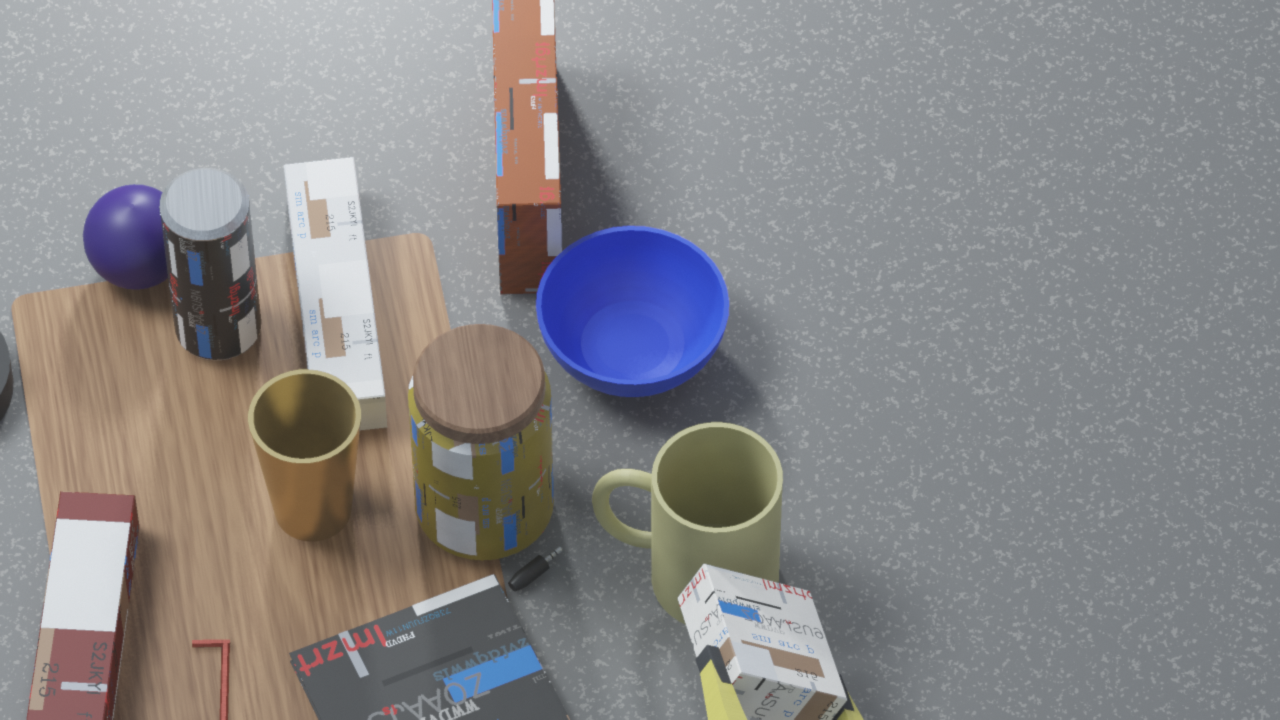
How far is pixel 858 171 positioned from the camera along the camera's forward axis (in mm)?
3402

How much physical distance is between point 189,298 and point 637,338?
276 mm

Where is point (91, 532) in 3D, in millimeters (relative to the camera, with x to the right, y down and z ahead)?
(-323, 102, 3207)

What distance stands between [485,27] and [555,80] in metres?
0.15

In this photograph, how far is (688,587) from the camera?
3.12m

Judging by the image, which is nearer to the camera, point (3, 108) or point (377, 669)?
point (377, 669)

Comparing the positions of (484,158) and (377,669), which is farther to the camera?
(484,158)

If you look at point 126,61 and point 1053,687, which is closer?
point 1053,687

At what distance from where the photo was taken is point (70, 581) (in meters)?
3.19

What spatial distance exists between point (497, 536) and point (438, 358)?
0.411 feet

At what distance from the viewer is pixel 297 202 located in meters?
3.34

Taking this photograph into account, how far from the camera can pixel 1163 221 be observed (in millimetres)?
3380

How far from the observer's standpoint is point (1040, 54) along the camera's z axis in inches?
135.97

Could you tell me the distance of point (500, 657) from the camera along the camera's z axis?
3.19 metres

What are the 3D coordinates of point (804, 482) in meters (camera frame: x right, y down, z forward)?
(0.099, 0.074, 3.271)

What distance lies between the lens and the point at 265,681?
10.470 feet

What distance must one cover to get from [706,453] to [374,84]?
40.0 cm
